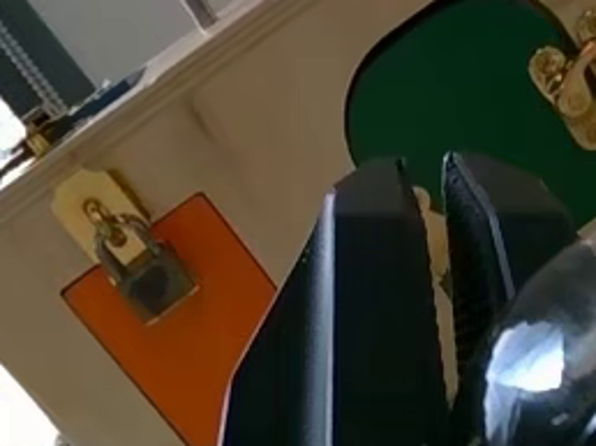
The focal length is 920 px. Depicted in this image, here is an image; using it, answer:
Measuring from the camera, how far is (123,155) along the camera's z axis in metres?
0.223

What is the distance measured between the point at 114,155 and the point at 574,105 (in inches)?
4.57

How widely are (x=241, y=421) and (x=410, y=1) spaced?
16.8 centimetres

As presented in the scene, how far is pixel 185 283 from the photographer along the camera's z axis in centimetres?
22.9

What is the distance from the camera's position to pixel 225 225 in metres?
0.229

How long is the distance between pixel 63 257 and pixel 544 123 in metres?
0.125

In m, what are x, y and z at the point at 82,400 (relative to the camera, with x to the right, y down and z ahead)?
(-0.053, 0.044, 0.237)

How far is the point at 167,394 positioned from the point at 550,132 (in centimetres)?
11.8

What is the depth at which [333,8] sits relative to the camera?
0.717 ft

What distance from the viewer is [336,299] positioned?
6.9 centimetres

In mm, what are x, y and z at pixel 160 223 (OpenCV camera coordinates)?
(-33, 0, 227)

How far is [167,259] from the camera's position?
22.6cm

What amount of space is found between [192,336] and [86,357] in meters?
0.027

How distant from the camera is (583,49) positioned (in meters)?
0.227

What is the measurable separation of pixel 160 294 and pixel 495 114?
0.311 ft

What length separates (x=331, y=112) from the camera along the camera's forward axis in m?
0.224

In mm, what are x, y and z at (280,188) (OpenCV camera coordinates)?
(-4, -9, 228)

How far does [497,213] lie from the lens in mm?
78
